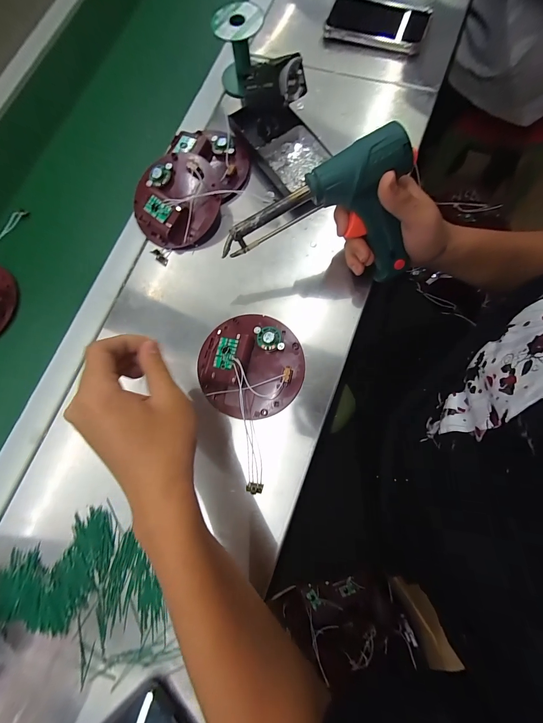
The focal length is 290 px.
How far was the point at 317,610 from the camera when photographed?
69.3 cm

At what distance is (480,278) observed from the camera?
1.149 ft

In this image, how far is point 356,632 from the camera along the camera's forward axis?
0.661 metres

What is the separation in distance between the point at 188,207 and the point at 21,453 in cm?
35.7

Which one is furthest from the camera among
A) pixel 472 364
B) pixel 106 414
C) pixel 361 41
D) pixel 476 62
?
pixel 476 62

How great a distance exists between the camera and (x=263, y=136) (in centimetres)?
39.1

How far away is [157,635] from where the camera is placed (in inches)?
11.15

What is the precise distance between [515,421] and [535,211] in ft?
5.539

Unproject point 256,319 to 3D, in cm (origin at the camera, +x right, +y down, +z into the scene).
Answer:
(-1.8, -5.1, 34.6)

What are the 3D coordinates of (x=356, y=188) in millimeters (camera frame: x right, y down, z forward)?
(76, -156, 259)

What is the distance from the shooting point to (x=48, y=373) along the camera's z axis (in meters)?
0.352

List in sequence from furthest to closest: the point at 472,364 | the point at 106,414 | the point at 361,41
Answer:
1. the point at 361,41
2. the point at 472,364
3. the point at 106,414

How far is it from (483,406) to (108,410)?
0.990ft

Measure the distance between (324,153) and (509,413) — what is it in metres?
0.366

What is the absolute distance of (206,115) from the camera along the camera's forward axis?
0.444 metres

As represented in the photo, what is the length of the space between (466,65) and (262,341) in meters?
0.782

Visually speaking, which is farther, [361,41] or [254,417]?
[361,41]

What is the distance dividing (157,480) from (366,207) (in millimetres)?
299

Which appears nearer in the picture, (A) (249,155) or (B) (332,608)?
(A) (249,155)

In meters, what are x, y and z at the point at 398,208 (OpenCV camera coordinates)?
(0.116, -0.139, 0.261)

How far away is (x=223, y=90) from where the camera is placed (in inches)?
17.05

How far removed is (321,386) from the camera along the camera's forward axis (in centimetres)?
58.7

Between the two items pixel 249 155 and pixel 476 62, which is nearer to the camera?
pixel 249 155
